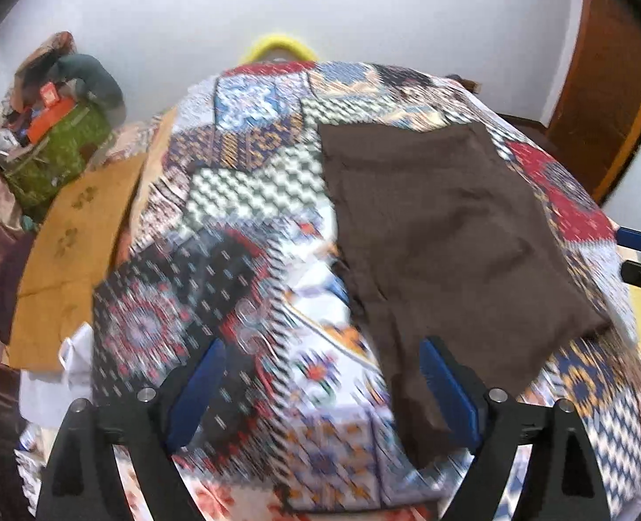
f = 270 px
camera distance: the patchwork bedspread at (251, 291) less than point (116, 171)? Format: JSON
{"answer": true}
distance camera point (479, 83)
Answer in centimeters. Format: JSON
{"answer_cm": 127.5}
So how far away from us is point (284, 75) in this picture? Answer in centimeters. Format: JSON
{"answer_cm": 54.5}
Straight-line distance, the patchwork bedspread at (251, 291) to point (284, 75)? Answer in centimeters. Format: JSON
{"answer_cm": 57.0}
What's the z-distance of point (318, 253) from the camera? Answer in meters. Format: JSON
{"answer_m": 0.248}
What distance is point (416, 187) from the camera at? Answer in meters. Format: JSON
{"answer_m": 0.261}
